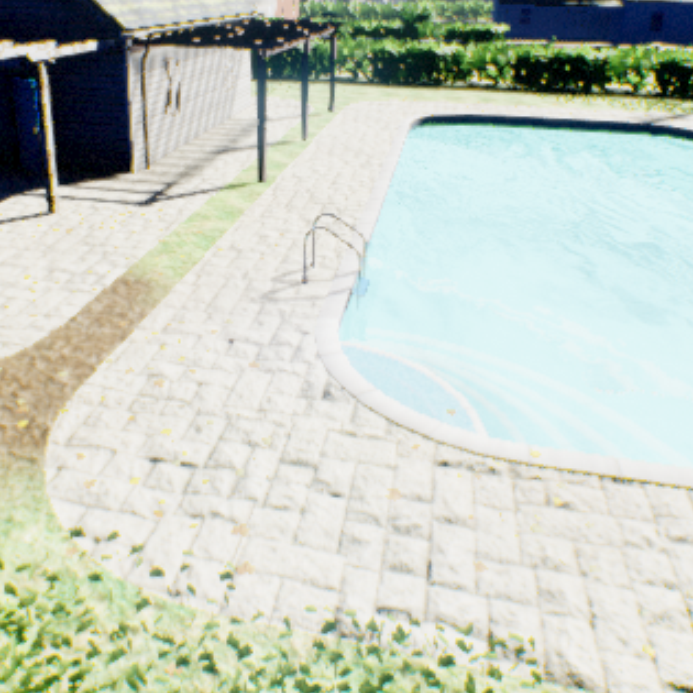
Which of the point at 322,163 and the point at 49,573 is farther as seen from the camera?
the point at 322,163

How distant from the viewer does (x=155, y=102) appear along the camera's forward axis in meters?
16.7

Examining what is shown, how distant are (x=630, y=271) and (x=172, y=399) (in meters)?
14.7

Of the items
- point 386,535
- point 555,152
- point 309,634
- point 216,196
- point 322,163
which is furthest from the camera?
point 555,152

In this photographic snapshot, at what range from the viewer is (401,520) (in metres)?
6.71

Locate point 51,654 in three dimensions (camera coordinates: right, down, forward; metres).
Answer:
(-2.07, 2.08, 5.24)

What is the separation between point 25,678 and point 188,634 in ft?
3.64

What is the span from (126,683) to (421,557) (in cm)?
246

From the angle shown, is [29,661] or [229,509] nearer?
[29,661]

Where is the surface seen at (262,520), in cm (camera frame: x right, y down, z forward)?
(-76, 147, 659)

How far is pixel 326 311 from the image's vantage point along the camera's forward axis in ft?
33.4

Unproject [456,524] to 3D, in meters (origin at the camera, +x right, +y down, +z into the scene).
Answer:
(0.94, 1.49, 6.71)

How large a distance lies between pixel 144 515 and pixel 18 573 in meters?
1.08

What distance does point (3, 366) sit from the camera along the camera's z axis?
852cm

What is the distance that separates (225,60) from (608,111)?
14762 mm

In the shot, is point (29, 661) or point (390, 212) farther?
point (390, 212)

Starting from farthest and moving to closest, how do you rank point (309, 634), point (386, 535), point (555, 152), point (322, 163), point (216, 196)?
point (555, 152) > point (322, 163) > point (216, 196) > point (386, 535) > point (309, 634)

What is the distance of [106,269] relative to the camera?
441 inches

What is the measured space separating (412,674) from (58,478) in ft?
11.9

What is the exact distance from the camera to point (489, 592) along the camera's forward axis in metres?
6.09

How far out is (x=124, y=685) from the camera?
5186 millimetres

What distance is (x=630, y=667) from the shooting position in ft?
18.4

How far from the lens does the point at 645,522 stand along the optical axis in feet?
22.7
